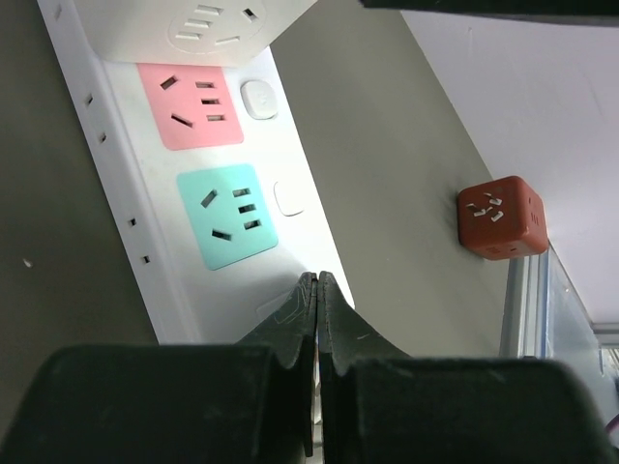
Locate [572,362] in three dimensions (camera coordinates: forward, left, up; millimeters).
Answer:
(495, -342, -172)

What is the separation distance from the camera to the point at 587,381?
0.531 metres

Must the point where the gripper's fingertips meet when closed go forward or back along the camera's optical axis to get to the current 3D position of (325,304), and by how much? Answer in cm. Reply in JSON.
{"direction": "back", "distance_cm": 4.2}

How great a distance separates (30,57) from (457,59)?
0.388m

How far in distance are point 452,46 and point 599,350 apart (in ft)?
1.799

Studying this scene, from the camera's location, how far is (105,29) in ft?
0.339

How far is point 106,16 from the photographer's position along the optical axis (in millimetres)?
101

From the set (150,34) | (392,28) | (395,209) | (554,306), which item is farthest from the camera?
(554,306)

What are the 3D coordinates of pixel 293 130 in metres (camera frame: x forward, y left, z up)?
(0.166, 0.009, 0.045)

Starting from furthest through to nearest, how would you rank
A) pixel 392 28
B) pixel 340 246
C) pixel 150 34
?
pixel 392 28 > pixel 340 246 > pixel 150 34

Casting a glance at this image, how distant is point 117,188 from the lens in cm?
12.2

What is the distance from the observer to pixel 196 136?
131 millimetres

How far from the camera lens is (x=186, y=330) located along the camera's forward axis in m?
0.117

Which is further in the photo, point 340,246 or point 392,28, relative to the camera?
point 392,28

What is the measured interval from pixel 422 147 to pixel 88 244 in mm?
265

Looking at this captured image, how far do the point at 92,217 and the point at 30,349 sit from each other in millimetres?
45

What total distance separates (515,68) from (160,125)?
15.43 inches

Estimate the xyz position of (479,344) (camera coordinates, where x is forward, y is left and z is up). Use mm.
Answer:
(324, -142, -97)

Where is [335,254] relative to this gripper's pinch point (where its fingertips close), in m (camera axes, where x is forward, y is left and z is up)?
(0.020, -0.008, 0.009)

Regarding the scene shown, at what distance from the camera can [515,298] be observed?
0.422 meters

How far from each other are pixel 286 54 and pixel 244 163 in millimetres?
108

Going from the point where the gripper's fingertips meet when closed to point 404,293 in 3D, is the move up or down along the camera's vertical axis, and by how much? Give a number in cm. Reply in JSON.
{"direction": "down", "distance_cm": 2.2}

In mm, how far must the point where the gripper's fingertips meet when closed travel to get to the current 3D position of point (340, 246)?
73

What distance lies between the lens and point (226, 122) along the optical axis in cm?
14.1

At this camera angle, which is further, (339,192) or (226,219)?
(339,192)

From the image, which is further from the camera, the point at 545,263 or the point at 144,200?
the point at 545,263

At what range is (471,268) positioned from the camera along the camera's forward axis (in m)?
0.341
